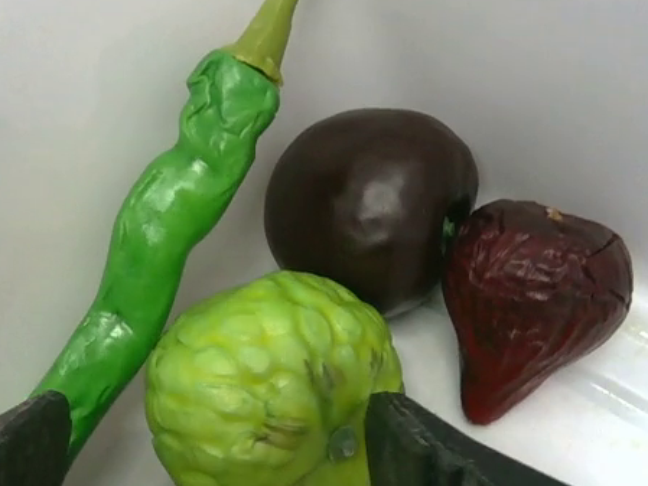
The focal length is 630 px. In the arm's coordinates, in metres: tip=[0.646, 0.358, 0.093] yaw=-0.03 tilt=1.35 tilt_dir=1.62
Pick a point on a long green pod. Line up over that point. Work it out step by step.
Long green pod: pixel (175, 205)
Where the gripper would land: (215, 402)
Error right in the image ≈ -0.004 m
Error up in the image ≈ 0.046 m
Image right, in the arm's axes = (cos(yaw), sin(yaw)) = (cos(-0.03), sin(-0.03)) = (1.000, -0.030)
Image up, in the arm's axes = (-sin(yaw), cos(yaw)) = (0.030, 1.000)
Move = error right * image right + error up * image up = -0.004 * (1.000, -0.030) + 0.046 * (0.030, 1.000) = (-0.003, 0.046) m
Target = tip + move = (0.646, 0.358) + (-0.003, 0.046) = (0.643, 0.404) m
Distance to move = sqrt((-0.003)^2 + 0.046^2) = 0.046 m
Already lined up (within 0.02 m)? 0.046 >= 0.02, so no
